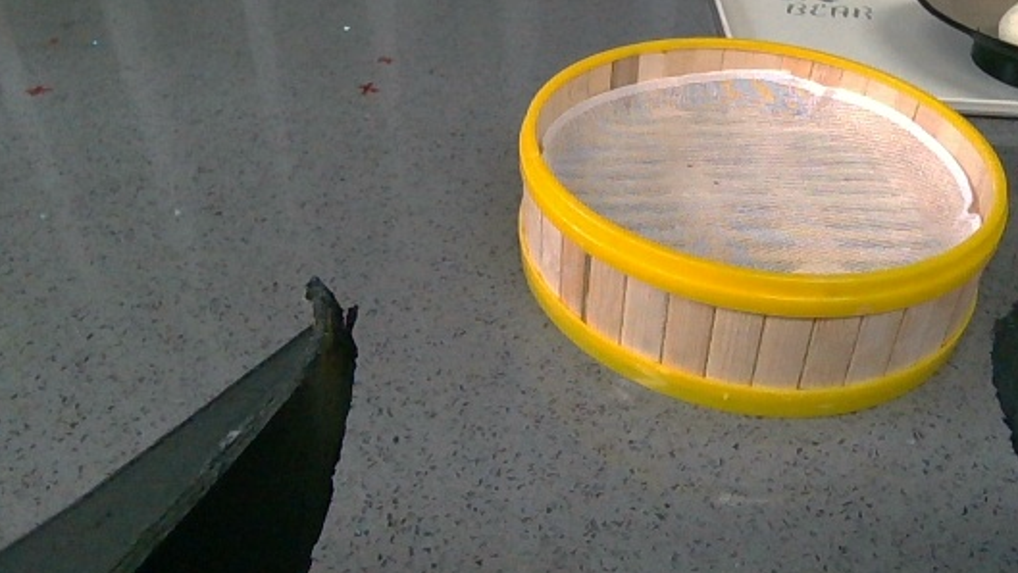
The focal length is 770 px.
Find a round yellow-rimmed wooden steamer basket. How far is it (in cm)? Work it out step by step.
Location: (716, 333)
Opposite edges: (523, 173), (978, 278)
Apparent size = √((978 - 523)² + (278 - 173)²) = 467 px
True size ≈ 18.5 cm
Distance from the camera = focal length · true size / apparent size = 770 · 18.5 / 467 = 30.5 cm
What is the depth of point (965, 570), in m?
0.248
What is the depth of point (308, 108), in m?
0.490
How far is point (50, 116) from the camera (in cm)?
46.9
